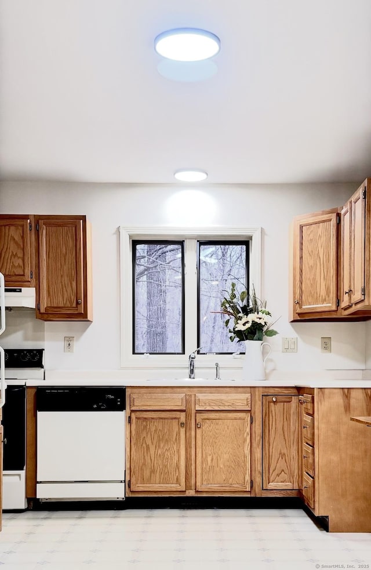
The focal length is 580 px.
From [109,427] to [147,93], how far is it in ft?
7.54

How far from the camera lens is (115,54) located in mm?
2594

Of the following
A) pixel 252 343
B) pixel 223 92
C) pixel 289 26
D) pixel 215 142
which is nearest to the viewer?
pixel 289 26

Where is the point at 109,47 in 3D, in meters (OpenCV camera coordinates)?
(-0.33, -1.03, 2.53)

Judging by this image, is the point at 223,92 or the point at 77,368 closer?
the point at 223,92

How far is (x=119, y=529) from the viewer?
11.9 ft

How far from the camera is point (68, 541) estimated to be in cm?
341

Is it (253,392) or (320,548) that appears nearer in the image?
(320,548)

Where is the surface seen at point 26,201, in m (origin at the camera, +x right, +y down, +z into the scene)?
(-1.29, -0.68, 4.73)

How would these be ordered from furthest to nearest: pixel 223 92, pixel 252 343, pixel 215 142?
pixel 252 343, pixel 215 142, pixel 223 92

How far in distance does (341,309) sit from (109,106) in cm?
218

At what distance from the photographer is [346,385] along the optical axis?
3.64 meters

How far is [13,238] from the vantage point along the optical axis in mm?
4383

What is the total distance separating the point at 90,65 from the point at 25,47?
304mm

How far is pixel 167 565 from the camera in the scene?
302cm

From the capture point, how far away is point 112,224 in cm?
477

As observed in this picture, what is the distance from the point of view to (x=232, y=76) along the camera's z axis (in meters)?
2.81

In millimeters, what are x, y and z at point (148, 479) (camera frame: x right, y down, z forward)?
(-262, 1364, 4078)

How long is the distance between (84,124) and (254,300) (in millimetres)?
2004

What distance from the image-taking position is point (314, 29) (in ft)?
7.77

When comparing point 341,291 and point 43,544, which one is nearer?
point 43,544

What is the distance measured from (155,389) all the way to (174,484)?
0.67 metres

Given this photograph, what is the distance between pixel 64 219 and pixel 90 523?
2157 mm
